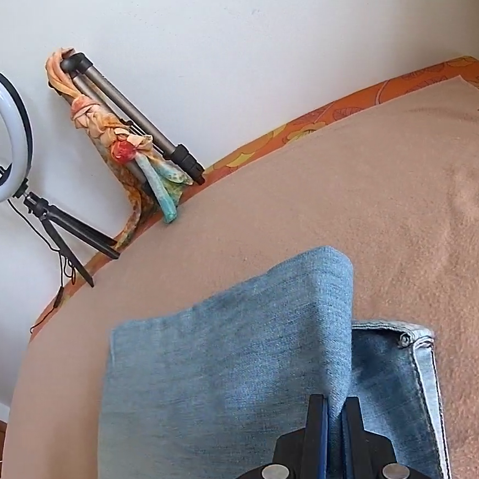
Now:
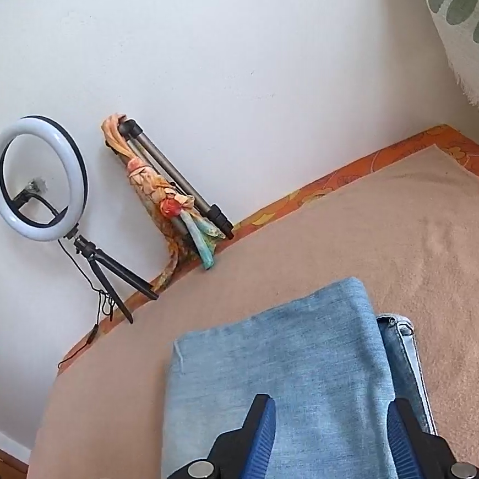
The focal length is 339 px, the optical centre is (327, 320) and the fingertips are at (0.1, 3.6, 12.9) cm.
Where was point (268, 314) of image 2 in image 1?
[209, 303]
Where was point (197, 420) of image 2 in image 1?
[122, 445]
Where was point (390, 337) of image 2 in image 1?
[397, 359]
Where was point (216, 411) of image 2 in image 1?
[141, 436]
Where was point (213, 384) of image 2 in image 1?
[142, 398]
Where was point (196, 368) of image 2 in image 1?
[126, 372]
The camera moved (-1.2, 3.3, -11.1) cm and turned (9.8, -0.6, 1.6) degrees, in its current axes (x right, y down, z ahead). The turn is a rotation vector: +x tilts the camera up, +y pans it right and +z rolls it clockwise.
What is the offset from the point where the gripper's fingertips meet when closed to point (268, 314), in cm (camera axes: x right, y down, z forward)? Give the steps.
In image 1: (209, 303)
Lens distortion: small
Without the rotation = (209, 303) rotated by (-9.8, 0.6, -1.6) degrees = (213, 364)
Shift in x = 213 - 268 = -55 px
Pixels from centre = 213 - 327 = -114 px
Depth = (focal length * move right - pixels from centre * move ahead) / shift = (339 * (-1.2) - (-114) * (-11.1)) / (-55) = (-406.8 - 1265.4) / (-55) = -1672.2 / (-55) = 30.4 cm
Right of the camera = (x - centre x) * depth / focal length = (268 - 327) * 30.4 / 339 = -5.3 cm
Down from the camera = (y - centre y) * depth / focal length = (314 - 320) * 30.4 / 339 = -0.5 cm
Offset = (right, down, depth) - fingertips = (-5.3, -0.5, 30.4) - (0.1, 3.6, 12.9) = (-5.4, -4.1, 17.5) cm
Between the fingers? no
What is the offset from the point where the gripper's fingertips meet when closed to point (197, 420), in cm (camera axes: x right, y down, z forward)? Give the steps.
In image 1: (122, 445)
Lens distortion: too large to triangulate
Estimated depth ≈ 28.6 cm
Right of the camera ≈ -11.9 cm
Down from the camera ≈ 9.2 cm
Offset = (right, down, depth) - fingertips = (-11.9, 9.2, 28.6) - (0.1, 3.6, 12.9) = (-12.0, 5.6, 15.7) cm
Between the fingers? no
